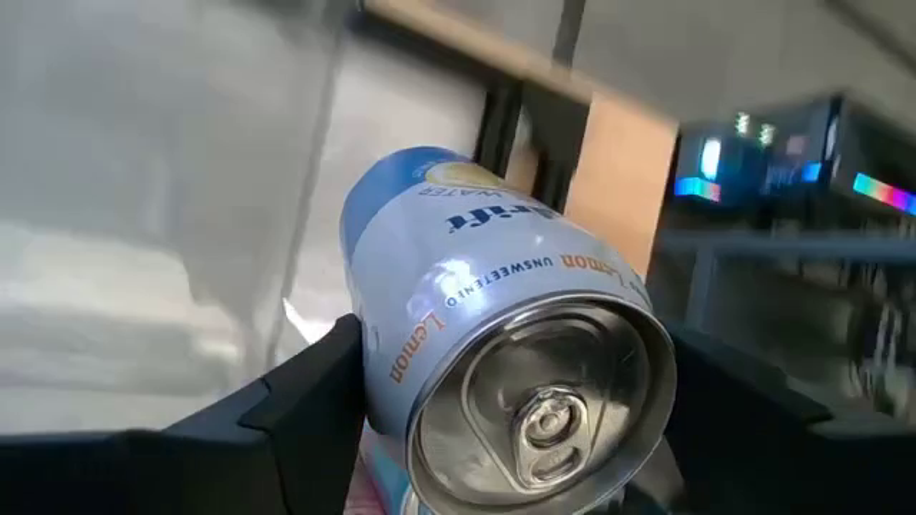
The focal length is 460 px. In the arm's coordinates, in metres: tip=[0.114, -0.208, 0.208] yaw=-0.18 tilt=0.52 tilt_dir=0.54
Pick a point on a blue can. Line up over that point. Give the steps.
Blue can: at (494, 359)
Spot straight below the gripper: (511, 336)
Gap right in the picture ≈ -0.014 m
Gap up in the picture ≈ 0.000 m
Picture right, in the arm's axes = (cos(yaw), sin(yaw)) = (cos(-0.18), sin(-0.18)) = (0.984, -0.179)
Picture up, in the arm's axes = (-sin(yaw), cos(yaw)) = (0.179, 0.984)
Move = gap right * picture right + gap up * picture up = -0.014 * (0.984, -0.179) + 0.000 * (0.179, 0.984) = (-0.014, 0.003) m
Target = tip + move = (0.114, -0.208) + (-0.014, 0.003) = (0.100, -0.205) m
Distance to move = sqrt((-0.014)^2 + 0.003^2) = 0.014 m
Lined up before moving (within 0.02 m)? 0.014 < 0.02, so yes
